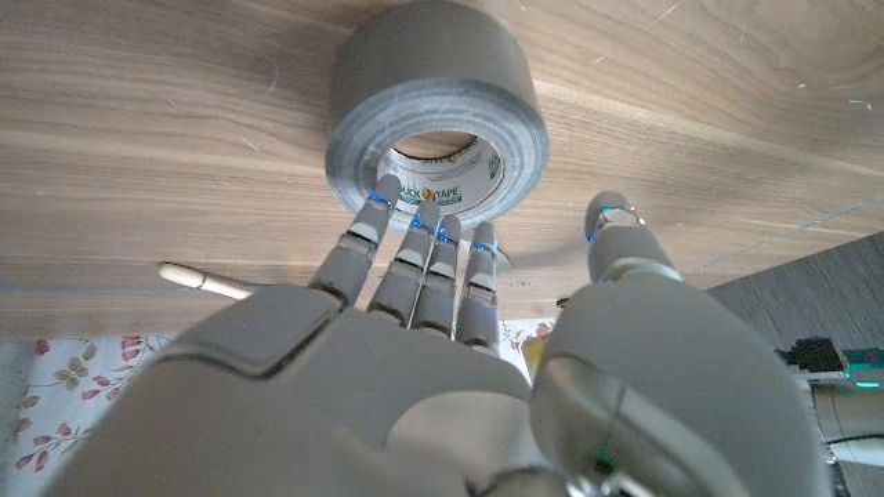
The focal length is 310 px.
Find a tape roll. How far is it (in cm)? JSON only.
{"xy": [431, 69], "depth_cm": 12.9}
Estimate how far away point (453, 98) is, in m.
0.133
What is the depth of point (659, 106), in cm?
22.9
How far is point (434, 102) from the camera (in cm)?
13.5
